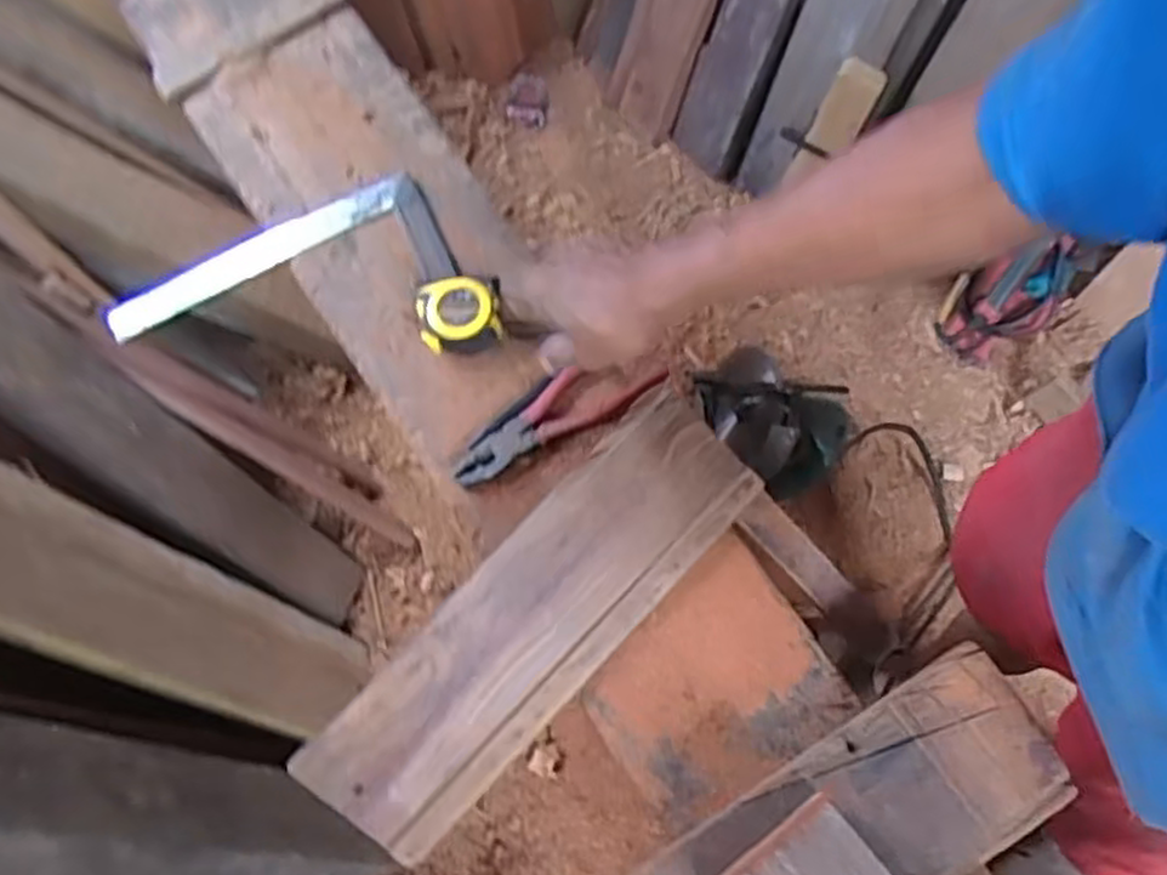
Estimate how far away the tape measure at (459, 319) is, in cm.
74.6
